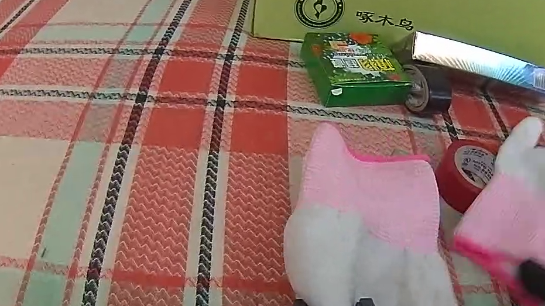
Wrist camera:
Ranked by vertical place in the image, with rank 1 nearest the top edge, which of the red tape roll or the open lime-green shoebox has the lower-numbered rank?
The open lime-green shoebox

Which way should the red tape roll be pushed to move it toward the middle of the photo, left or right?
Left

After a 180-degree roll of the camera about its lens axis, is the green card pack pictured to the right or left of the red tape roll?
Right

